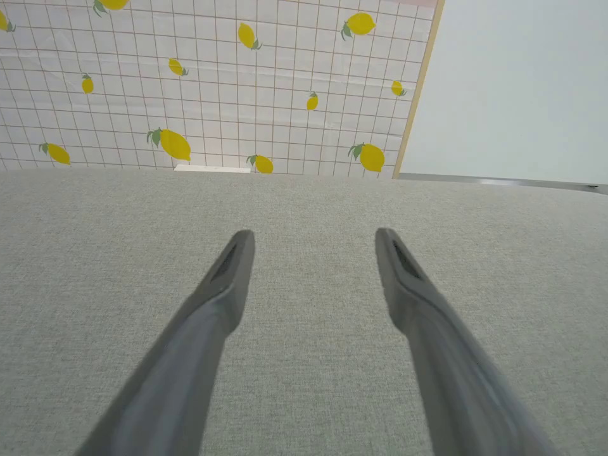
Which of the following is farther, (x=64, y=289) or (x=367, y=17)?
(x=367, y=17)

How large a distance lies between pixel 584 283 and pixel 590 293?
13 mm

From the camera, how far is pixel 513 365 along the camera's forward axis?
216mm

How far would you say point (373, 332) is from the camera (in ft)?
0.74

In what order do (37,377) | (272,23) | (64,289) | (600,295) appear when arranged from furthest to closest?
(272,23)
(600,295)
(64,289)
(37,377)

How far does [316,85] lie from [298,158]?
0.21 m

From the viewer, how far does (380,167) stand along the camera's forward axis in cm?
97.4

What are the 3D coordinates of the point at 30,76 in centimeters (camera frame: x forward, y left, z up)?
(74.5, 70.1, 38.7)

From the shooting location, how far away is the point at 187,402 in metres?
0.06

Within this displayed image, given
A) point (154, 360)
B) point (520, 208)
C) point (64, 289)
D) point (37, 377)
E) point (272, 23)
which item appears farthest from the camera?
point (272, 23)

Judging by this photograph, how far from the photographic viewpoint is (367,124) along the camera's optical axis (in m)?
0.89

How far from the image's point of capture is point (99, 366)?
190 millimetres

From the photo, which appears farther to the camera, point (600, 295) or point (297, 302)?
point (600, 295)

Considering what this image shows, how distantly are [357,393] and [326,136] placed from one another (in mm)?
804

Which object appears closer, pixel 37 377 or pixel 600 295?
pixel 37 377

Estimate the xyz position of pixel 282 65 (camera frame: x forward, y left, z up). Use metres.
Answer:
(0.783, 0.057, 0.423)

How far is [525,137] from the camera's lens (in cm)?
113.5

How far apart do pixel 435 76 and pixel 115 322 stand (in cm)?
110.6

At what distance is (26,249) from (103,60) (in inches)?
27.45

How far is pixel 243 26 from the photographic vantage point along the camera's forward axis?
0.73m

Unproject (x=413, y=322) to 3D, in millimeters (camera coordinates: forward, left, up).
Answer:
(81, -28, -25)

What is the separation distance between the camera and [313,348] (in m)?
0.21

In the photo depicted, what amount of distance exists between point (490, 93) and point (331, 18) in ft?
2.13
